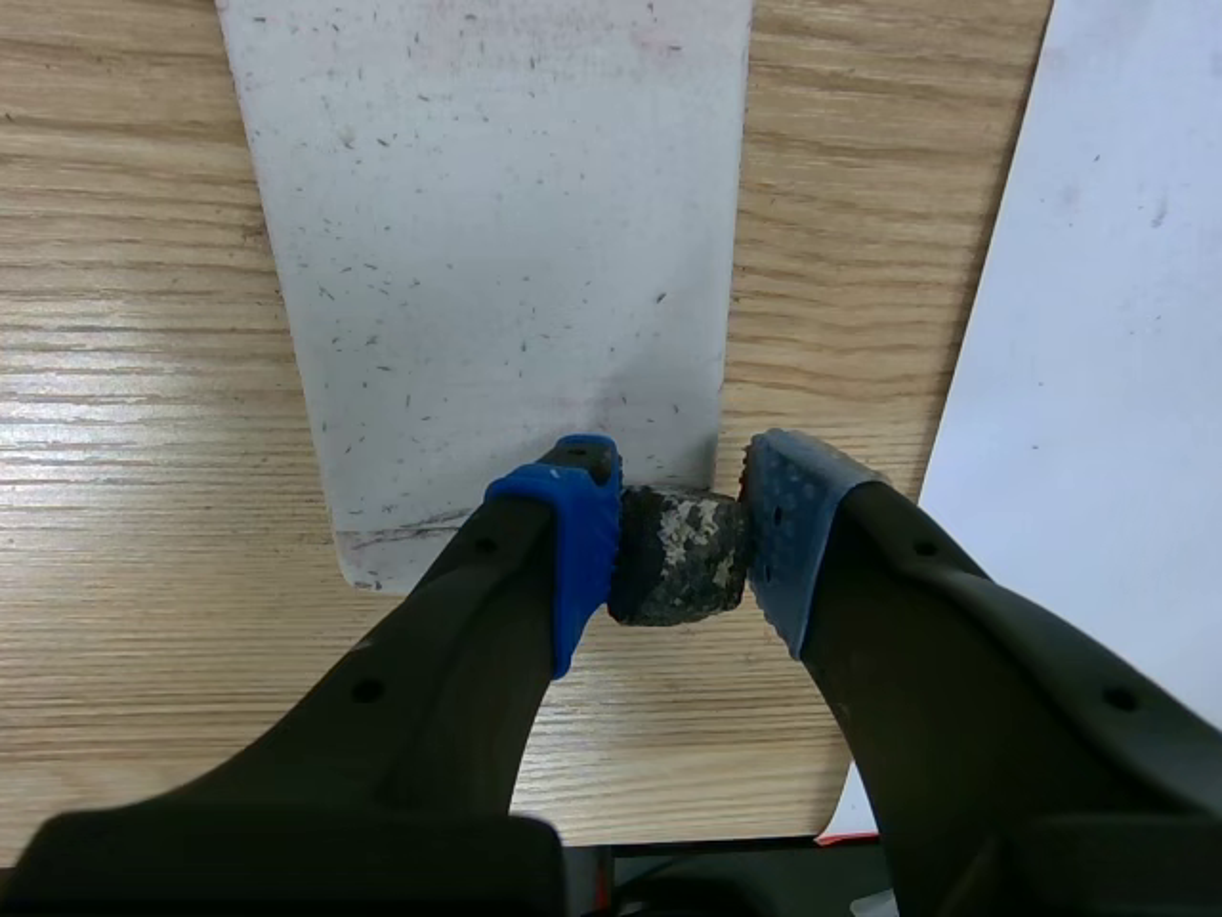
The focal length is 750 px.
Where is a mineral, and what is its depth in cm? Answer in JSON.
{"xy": [673, 554], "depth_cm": 12.5}
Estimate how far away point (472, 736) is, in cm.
8.7
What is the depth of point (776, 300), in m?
0.115
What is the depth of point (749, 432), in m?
0.127
